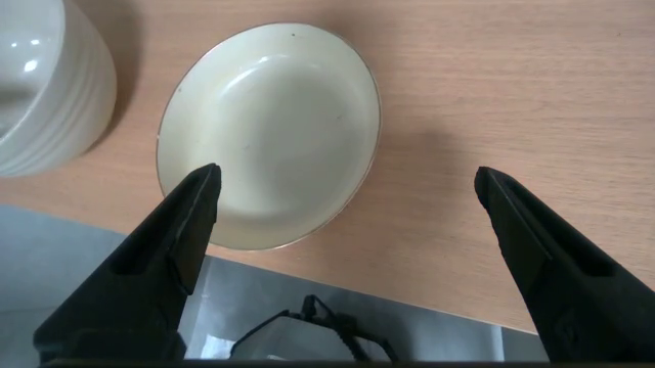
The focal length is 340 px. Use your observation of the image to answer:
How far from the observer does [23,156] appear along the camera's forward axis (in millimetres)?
211

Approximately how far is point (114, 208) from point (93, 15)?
9.20 inches

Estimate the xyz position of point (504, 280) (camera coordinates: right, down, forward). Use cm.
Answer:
(9.5, 5.2, 18.1)

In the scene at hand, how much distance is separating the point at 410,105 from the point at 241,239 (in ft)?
0.470

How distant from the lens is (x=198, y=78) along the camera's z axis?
231mm

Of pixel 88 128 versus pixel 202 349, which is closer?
pixel 88 128

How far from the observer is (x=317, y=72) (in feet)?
0.812

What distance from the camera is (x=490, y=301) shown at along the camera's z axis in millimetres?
179

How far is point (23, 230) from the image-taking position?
0.552 meters

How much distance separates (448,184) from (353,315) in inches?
31.34

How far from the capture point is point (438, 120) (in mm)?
219

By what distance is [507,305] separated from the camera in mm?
177

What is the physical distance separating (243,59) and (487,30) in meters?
0.173

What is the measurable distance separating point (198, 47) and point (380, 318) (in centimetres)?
80.3

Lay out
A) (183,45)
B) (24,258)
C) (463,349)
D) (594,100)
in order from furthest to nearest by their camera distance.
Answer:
(463,349)
(24,258)
(183,45)
(594,100)

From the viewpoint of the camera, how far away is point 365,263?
0.202 m

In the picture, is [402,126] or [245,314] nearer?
[402,126]

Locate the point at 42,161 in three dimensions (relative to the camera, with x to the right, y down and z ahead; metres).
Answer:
(-0.194, -0.016, 0.225)

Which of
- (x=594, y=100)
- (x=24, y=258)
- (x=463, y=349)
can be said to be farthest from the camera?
(x=463, y=349)

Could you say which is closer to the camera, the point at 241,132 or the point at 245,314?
the point at 241,132

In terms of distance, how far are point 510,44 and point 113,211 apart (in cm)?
31.8

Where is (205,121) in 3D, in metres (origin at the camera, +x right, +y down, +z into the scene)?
(-0.088, -0.045, 0.240)

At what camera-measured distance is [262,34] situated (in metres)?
0.228
